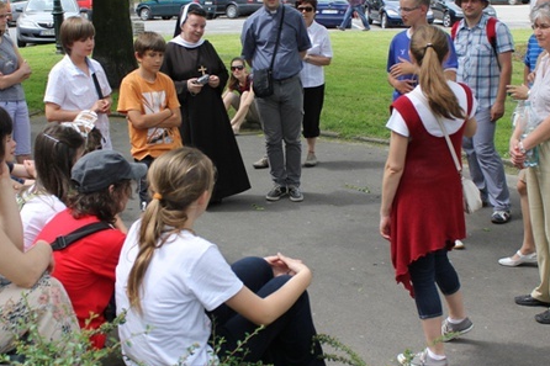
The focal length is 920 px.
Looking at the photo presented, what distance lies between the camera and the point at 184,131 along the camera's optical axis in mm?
8257

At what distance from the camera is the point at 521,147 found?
5.79 meters

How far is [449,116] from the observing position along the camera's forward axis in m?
5.06

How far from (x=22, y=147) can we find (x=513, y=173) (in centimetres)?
497

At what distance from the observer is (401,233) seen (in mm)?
5125

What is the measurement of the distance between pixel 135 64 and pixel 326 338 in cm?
1142

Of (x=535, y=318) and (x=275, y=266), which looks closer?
(x=275, y=266)

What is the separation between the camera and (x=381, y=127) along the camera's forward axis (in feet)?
39.0

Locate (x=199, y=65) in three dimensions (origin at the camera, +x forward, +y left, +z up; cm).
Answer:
(792, 66, 101)

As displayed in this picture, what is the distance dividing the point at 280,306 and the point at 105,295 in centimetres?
90

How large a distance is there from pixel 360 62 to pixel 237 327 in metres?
15.7

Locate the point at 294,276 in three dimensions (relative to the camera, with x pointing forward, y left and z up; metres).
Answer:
(3.99, -0.08, -0.40)

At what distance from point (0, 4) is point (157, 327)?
16.3 feet

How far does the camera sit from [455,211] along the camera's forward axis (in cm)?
517

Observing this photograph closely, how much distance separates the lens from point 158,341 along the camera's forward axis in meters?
3.68

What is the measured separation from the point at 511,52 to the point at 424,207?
297 cm

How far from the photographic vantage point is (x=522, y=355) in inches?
214

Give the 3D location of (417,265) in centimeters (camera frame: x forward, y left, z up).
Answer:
(518, -79, -46)

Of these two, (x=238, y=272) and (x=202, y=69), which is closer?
(x=238, y=272)

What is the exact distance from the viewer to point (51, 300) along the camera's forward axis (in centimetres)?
376

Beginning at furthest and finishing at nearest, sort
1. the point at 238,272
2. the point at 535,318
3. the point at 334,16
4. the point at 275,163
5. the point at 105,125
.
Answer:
the point at 334,16 > the point at 275,163 > the point at 105,125 > the point at 535,318 > the point at 238,272

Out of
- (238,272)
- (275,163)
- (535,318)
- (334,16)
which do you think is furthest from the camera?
(334,16)

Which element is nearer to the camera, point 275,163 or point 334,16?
point 275,163
